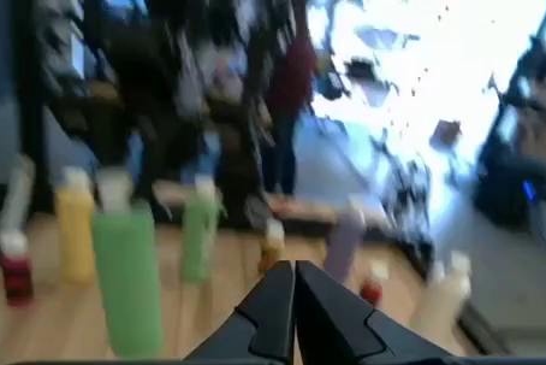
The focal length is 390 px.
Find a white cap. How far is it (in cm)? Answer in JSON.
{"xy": [113, 178], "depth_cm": 31.2}
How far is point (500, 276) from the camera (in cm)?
254.6
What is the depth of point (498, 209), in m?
3.246
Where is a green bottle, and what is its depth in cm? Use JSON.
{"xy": [124, 224], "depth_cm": 30.2}
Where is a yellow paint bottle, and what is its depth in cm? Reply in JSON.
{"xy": [76, 205], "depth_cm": 51.7}
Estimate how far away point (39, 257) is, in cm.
60.5
